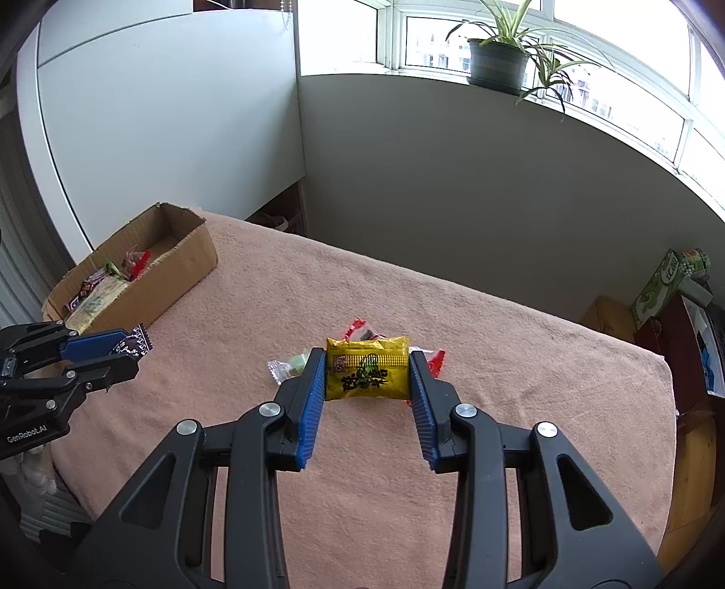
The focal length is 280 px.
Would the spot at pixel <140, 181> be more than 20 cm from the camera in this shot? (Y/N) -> Y
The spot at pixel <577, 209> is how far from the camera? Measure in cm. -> 51.3 cm.
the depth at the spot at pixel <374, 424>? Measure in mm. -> Approximately 195 mm.
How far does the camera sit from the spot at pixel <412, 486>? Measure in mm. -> 159 mm or so.
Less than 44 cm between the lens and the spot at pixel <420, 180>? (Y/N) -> N
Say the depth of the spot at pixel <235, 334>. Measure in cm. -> I'd say 25.1 cm.
